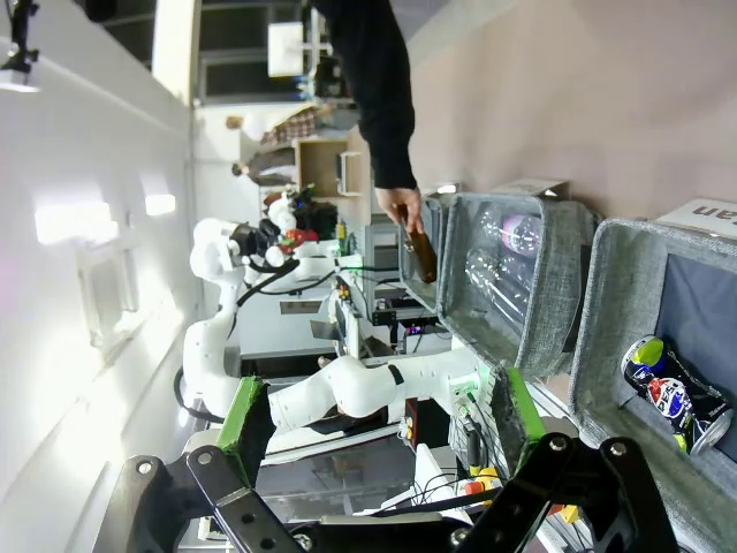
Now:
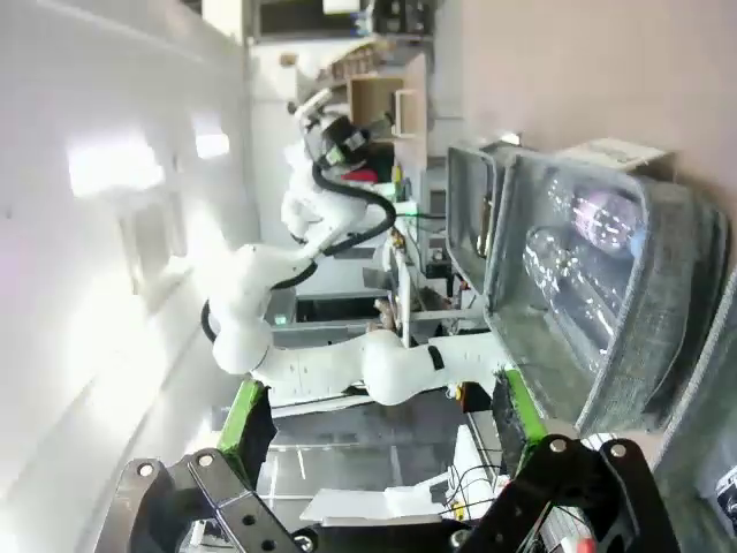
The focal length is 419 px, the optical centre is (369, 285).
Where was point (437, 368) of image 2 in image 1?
[397, 383]
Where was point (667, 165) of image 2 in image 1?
[564, 191]
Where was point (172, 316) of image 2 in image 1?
[126, 369]
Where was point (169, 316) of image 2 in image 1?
[124, 369]
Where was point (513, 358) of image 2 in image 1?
[465, 340]
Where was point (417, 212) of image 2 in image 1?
[362, 265]
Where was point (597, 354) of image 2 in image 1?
hidden
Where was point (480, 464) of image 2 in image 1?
[441, 473]
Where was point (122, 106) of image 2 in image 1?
[83, 160]
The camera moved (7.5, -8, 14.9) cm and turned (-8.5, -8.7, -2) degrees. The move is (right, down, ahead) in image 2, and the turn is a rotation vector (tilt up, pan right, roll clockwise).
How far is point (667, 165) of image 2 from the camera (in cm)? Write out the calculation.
Same point in image 1: (564, 191)
Lens distortion: too large to triangulate
Estimated depth ≈ 29.7 cm
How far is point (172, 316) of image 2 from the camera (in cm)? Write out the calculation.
Same point in image 1: (126, 369)
Lens distortion: too large to triangulate
Estimated depth ≈ 290.6 cm
